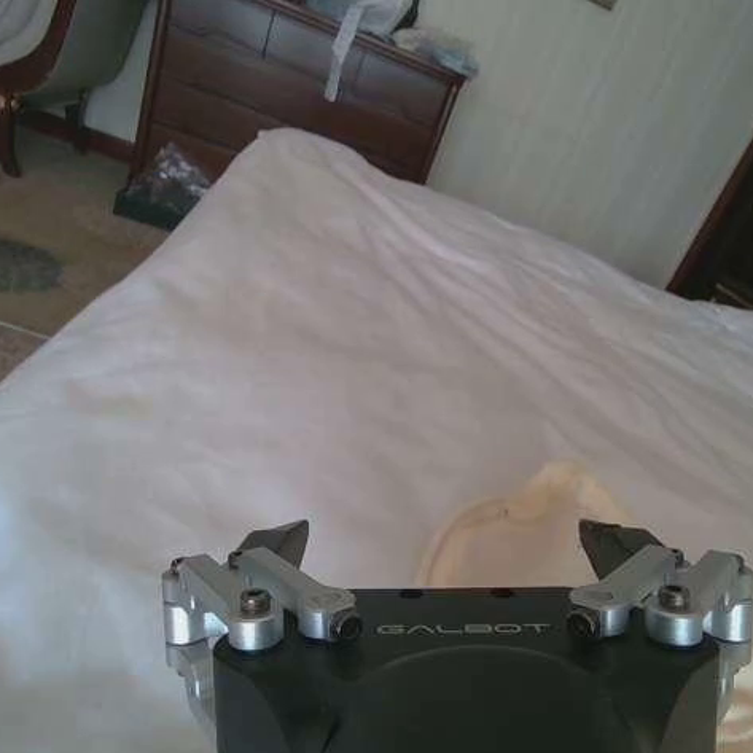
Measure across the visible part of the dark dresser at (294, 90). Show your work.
Real size ≈ 121.8 cm
Endpoints: (145, 88), (457, 93)
Size in the image = √((457 − 145)² + (93 − 88)²) = 312 px
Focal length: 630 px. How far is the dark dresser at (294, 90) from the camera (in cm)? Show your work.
Depth = focal length × real size ÷ size in the image = 630 × 121.8 ÷ 312 = 245.9 cm
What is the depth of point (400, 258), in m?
0.732
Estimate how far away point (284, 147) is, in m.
1.017
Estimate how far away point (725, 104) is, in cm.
310.7
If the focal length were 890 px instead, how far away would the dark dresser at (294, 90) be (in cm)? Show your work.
Depth = focal length × real size ÷ size in the image = 890 × 121.8 ÷ 312 = 347.4 cm
